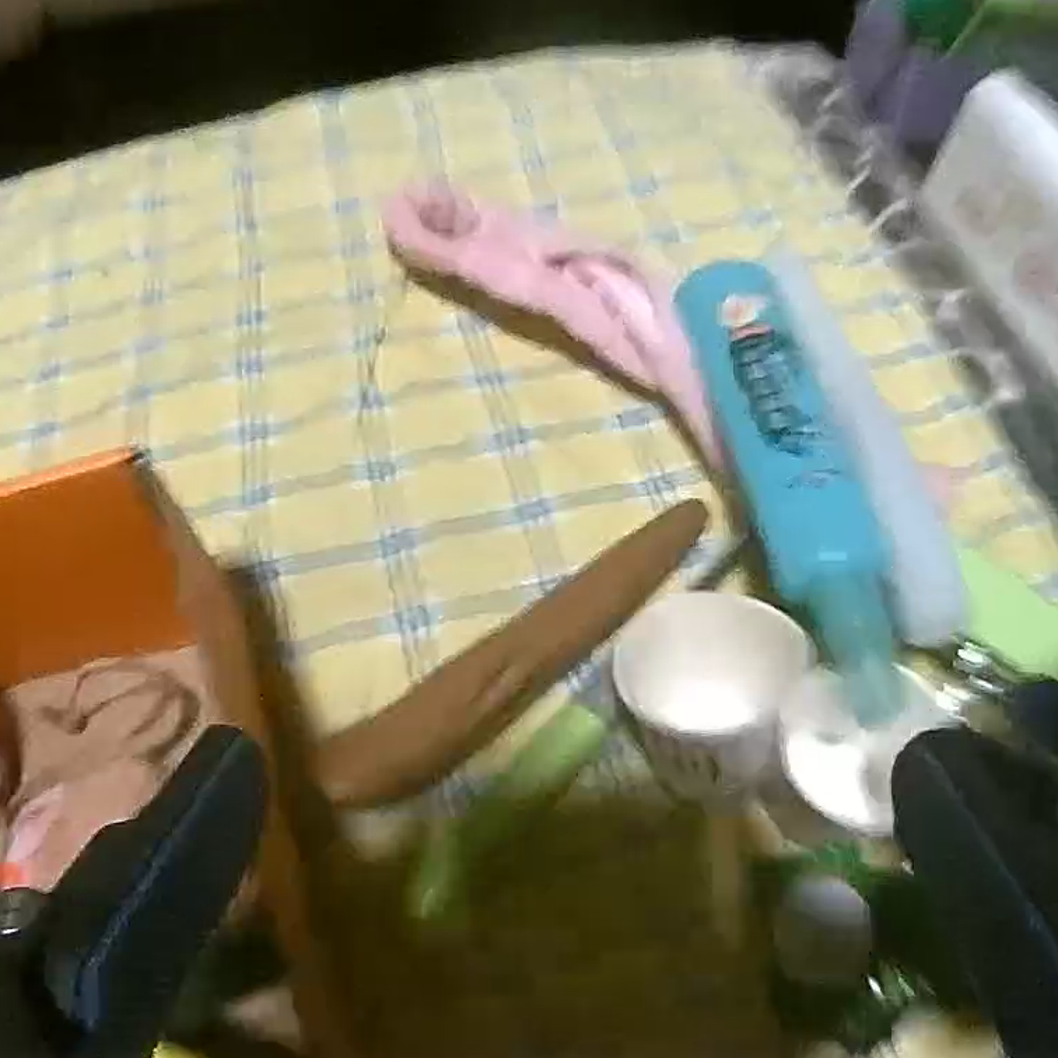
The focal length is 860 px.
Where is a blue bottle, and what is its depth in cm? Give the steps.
Pixel: (813, 519)
Opposite edges: (747, 510), (855, 472)
Span in the image = sqrt((855 - 747)**2 + (510 - 472)**2) = 114 px
Physical span ~ 3.4 cm
Depth = focal length * physical span / span in the image = 860 * 3.4 / 114 = 25.6 cm
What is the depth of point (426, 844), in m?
0.231
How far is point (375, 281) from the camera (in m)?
0.339
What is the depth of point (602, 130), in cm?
39.8
